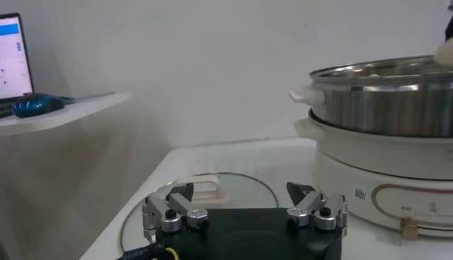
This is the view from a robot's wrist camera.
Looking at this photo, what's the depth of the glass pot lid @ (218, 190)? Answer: I'd estimate 40.7cm.
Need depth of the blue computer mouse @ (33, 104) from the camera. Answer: 40.8cm or so.
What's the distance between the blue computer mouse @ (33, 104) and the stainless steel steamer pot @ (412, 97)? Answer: It comes to 57.3cm.
